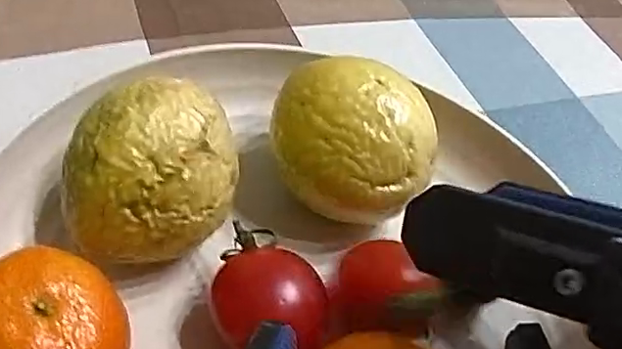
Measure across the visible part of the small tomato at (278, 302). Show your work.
True size ≈ 3.0 cm
Edge pixels: (209, 295), (331, 309)
Size in pixels = sqrt((331 - 209)^2 + (309 - 295)^2) = 123 px
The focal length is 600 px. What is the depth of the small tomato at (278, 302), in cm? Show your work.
Distance from the camera = focal length * true size / size in pixels = 600 * 3.0 / 123 = 14.6 cm
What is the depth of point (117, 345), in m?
0.12
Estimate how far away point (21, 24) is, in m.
0.20
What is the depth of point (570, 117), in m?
0.28
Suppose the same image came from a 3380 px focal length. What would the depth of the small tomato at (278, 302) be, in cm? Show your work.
Distance from the camera = focal length * true size / size in pixels = 3380 * 3.0 / 123 = 82.4 cm
